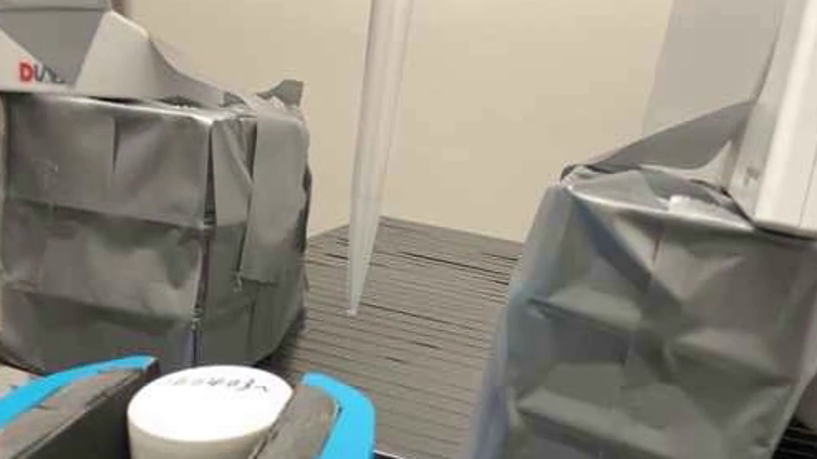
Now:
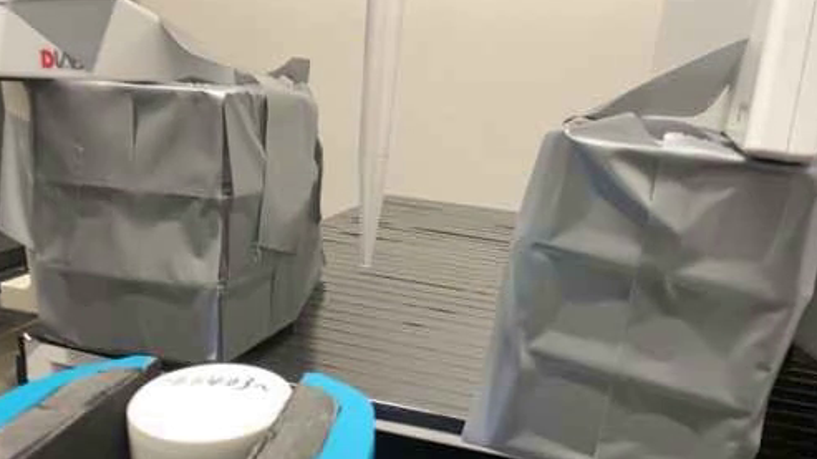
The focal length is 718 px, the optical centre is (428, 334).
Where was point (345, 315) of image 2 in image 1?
[325, 347]
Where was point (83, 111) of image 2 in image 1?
[61, 129]
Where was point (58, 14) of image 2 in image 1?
[41, 25]
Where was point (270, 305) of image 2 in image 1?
[248, 337]
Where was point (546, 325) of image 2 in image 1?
[537, 384]
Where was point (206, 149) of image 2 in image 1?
[189, 176]
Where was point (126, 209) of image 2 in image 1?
[101, 233]
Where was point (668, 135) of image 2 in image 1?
[675, 197]
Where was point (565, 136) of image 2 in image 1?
[568, 192]
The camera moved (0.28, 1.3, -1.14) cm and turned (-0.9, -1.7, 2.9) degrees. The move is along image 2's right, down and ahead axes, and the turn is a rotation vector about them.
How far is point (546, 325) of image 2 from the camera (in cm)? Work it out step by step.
Match in image 1: (537, 384)
Lens distortion: small
Corrected for the turn = (537, 384) rotated by (0.9, 1.7, -2.9) degrees = (561, 367)
Parallax in y = 367 - 325 = 42 px
Pixels from centre = 367 - 334 = 33 px
Depth = (focal length * move down - pixels from centre * move ahead) / parallax = (718 * 1.3 - 33 * (-1.14)) / 42 = (933.4 - (-37.62)) / 42 = 971.02 / 42 = 23.1 cm
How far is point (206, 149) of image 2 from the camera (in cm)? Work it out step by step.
Match in image 1: (189, 176)
Lens distortion: small
Corrected for the turn = (189, 176) rotated by (0.9, 1.7, -2.9) degrees = (204, 177)
Parallax in y = 177 - 149 = 28 px
Pixels from centre = 177 - 334 = -157 px
Depth = (focal length * move down - pixels from centre * move ahead) / parallax = (718 * 1.3 - (-157) * (-1.14)) / 28 = (933.4 - 178.98) / 28 = 754.42 / 28 = 26.9 cm
